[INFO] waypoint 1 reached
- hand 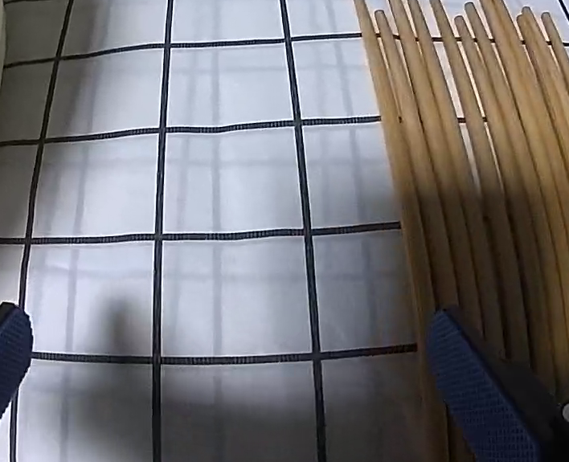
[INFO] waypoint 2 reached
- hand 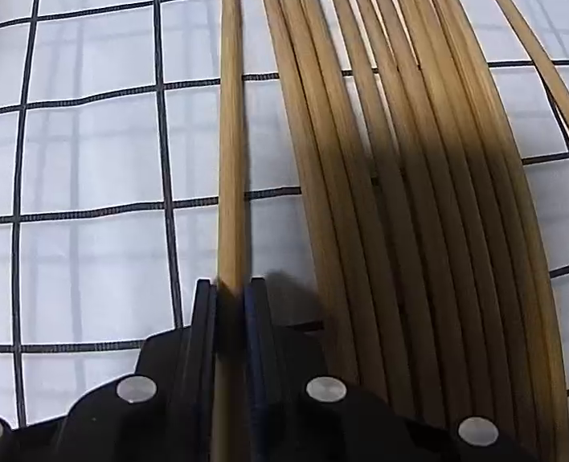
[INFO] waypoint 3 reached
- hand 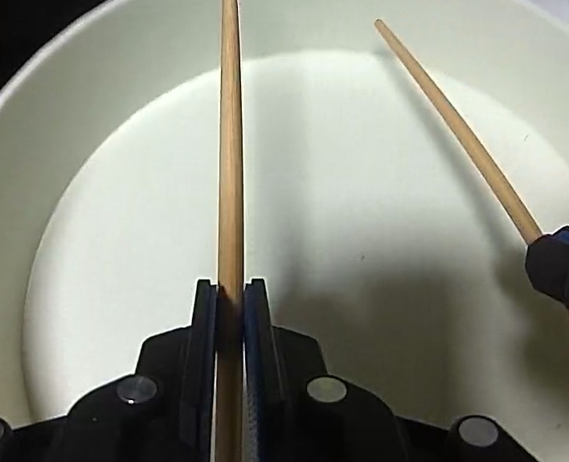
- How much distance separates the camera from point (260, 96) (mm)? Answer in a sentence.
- The photo places point (260, 96) at a depth of 225 mm.
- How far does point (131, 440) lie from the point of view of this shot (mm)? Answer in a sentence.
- Point (131, 440) lies at roughly 70 mm from the camera.
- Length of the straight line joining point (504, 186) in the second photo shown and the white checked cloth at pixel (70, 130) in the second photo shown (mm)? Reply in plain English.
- Straight-line distance, point (504, 186) in the second photo shown to the white checked cloth at pixel (70, 130) in the second photo shown: 139 mm.
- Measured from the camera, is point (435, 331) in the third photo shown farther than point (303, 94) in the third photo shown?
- No
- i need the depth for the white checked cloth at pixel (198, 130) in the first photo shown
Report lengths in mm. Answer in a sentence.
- The depth of the white checked cloth at pixel (198, 130) in the first photo shown is 166 mm.
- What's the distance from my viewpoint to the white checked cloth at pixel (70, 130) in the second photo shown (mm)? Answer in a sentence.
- The estimated depth of the white checked cloth at pixel (70, 130) in the second photo shown from the camera is 142 mm.
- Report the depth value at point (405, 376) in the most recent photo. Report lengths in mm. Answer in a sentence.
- Measured from the camera, point (405, 376) in the most recent photo is 174 mm away.
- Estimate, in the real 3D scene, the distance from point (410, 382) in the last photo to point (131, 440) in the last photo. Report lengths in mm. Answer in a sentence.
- Point (410, 382) in the last photo and point (131, 440) in the last photo sit about 126 mm from each other.
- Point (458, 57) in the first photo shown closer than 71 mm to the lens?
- No
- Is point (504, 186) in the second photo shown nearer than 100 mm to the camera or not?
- No
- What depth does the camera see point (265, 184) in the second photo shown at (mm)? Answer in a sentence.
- Point (265, 184) in the second photo shown sits 142 mm from the camera.
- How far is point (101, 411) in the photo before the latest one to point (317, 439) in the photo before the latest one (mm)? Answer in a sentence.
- Measured in 3D, the distance from point (101, 411) in the photo before the latest one to point (317, 439) in the photo before the latest one is 35 mm.
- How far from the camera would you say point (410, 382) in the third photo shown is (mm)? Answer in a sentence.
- Point (410, 382) in the third photo shown sits 173 mm from the camera.
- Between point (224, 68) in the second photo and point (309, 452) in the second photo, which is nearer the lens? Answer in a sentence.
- Of point (309, 452) in the second photo and point (224, 68) in the second photo, the lower depth value goes to point (309, 452) in the second photo.
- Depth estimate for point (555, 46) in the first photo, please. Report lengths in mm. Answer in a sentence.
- Point (555, 46) in the first photo has a depth from the camera of 183 mm.
